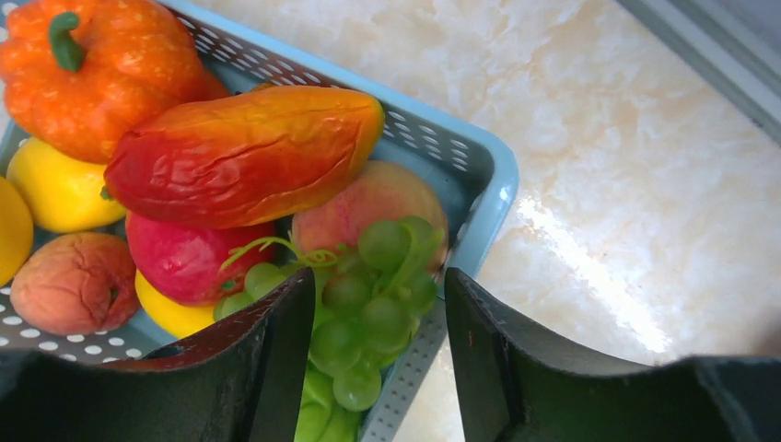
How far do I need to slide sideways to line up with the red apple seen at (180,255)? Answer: Best guess: 9.7 cm left.
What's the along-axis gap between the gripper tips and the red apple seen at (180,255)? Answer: Approximately 3.1 cm.
